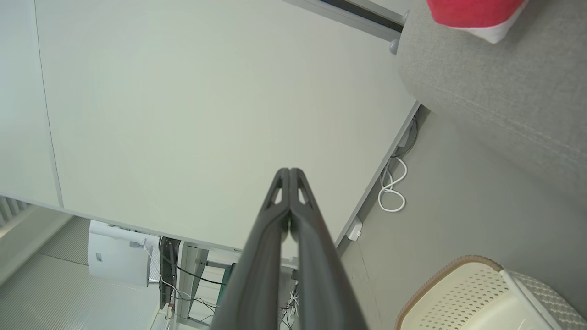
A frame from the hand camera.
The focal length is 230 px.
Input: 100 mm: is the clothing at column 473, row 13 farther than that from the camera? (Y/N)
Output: Y.
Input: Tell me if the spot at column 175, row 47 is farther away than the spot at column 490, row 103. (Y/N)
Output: Y.
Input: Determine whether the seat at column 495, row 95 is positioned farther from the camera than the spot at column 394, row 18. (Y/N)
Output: N.
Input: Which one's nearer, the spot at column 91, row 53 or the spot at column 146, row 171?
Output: The spot at column 91, row 53.
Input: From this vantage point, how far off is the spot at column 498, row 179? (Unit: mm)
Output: 484 mm.
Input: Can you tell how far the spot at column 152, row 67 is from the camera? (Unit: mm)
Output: 651 mm.
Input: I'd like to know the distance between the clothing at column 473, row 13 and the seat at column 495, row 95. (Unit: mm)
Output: 76 mm.
